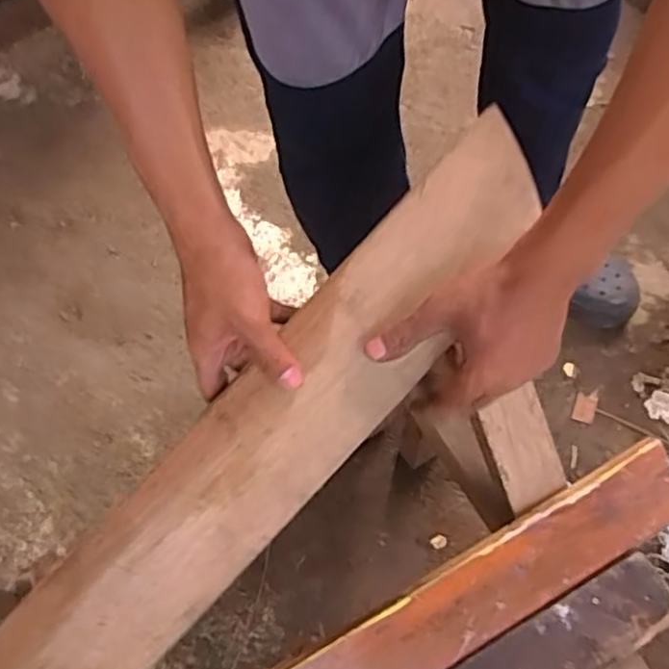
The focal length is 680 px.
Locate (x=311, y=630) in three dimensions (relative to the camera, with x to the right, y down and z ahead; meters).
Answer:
(-0.034, 0.410, 0.915)

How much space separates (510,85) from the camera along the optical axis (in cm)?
76.9

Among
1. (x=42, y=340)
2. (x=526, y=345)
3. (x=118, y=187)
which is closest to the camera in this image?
(x=526, y=345)

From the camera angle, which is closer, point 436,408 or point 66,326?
point 436,408

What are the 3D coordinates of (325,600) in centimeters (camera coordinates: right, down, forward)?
(-1.4, 37.3, 93.3)

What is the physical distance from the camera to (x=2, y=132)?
52.44 inches

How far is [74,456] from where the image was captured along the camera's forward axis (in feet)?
3.401

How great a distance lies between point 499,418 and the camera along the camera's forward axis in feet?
2.037

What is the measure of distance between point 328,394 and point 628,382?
0.728 m

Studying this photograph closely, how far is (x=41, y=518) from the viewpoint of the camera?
1.000m

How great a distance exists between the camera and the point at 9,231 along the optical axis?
4.077 ft

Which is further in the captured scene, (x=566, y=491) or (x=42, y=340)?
(x=42, y=340)

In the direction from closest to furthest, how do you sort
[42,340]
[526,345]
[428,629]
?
1. [526,345]
2. [428,629]
3. [42,340]

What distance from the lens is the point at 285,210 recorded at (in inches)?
48.97

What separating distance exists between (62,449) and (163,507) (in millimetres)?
651

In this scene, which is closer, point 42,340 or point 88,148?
point 42,340

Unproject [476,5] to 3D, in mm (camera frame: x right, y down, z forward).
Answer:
(282, -663, 1447)

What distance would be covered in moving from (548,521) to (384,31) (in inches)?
18.73

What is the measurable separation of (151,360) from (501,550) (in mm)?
692

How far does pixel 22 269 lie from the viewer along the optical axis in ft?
3.952

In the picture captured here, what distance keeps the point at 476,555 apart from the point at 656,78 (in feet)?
1.335

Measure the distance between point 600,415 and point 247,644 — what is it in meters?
0.618

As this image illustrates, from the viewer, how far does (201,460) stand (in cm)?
47.7
